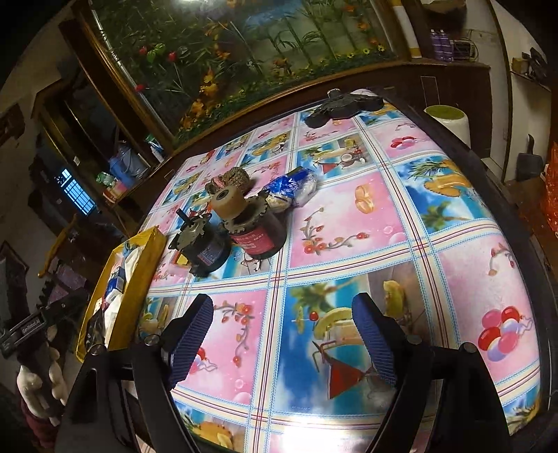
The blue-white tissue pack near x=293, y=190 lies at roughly 29.6 cm from the camera.
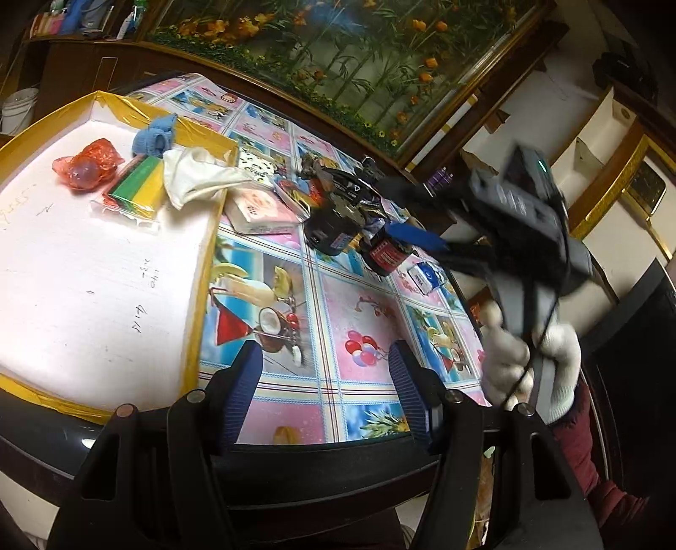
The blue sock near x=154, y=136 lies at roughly 19.4 cm from the camera.
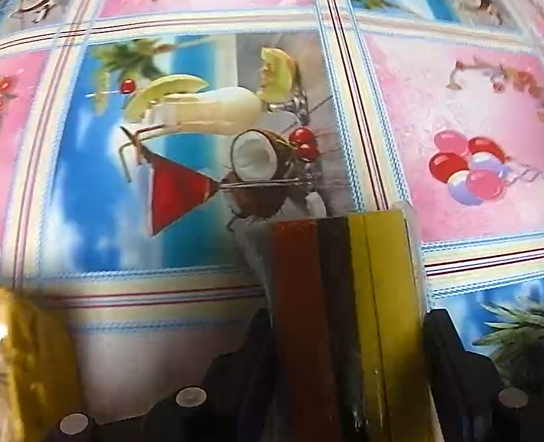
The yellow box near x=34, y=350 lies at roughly 9.6 cm from the camera.
